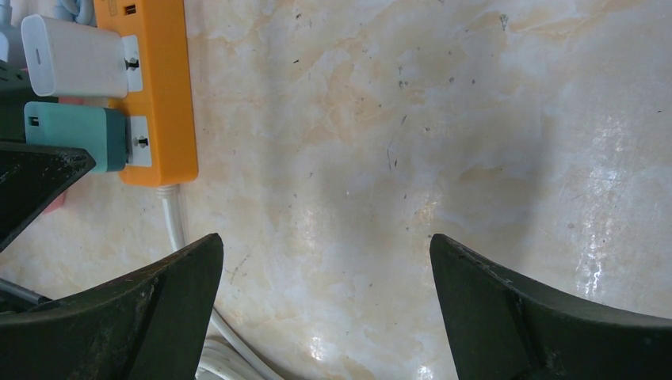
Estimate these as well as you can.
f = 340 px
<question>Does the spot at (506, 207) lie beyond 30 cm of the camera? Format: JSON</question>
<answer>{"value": false}</answer>
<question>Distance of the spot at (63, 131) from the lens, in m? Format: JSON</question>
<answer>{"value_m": 0.196}</answer>
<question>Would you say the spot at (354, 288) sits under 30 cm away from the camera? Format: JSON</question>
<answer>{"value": true}</answer>
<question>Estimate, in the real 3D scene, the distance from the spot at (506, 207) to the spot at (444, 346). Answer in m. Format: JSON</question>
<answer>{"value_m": 0.086}</answer>
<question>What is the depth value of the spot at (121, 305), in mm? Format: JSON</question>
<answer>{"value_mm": 76}</answer>
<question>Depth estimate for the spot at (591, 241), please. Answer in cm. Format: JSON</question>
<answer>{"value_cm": 15.1}</answer>
